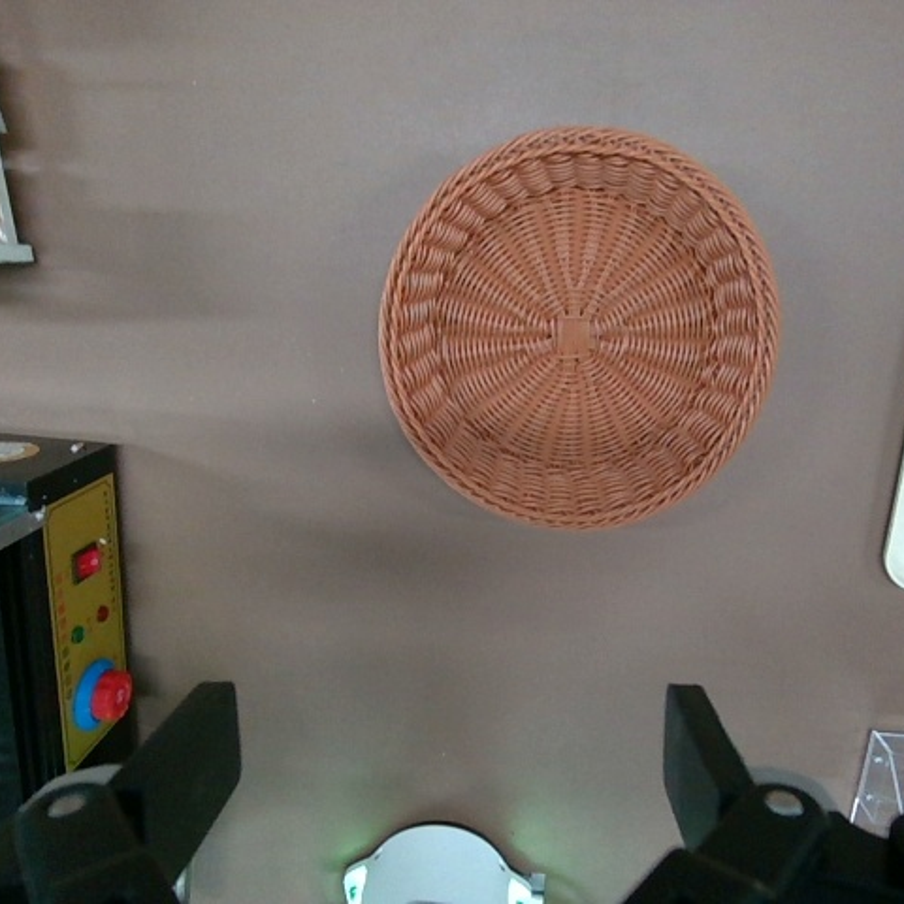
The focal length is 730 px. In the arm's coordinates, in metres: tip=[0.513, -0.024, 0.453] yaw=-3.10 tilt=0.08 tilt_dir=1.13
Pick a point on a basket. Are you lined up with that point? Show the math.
Basket: pixel (581, 326)
Spot straight below the gripper: (514, 396)
Offset right in the image ≈ 0.053 m
Offset up in the image ≈ 0.056 m
Image right, in the arm's axes = (cos(yaw), sin(yaw)) = (cos(-3.10), sin(-3.10)) = (-0.999, -0.042)
Image up, in the arm's axes = (-sin(yaw), cos(yaw)) = (0.042, -0.999)
Move = offset right × image right + offset up × image up = 0.053 × (-0.999, -0.042) + 0.056 × (0.042, -0.999) = (-0.051, -0.058) m
Goal = tip + move = (0.513, -0.024) + (-0.051, -0.058) = (0.462, -0.082) m
Distance to move = √((-0.051)² + (-0.058)²) = 0.077 m
Lined up (within 0.02 m)? 0.077 ≥ 0.02, so no
